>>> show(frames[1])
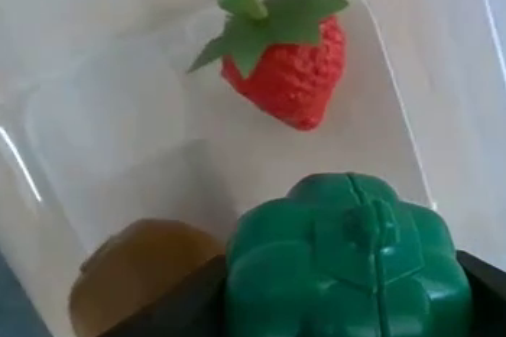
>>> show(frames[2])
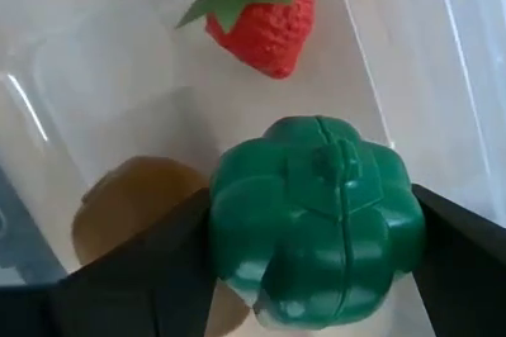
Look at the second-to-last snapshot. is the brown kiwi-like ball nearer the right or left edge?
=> left
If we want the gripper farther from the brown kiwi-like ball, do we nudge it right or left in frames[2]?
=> right
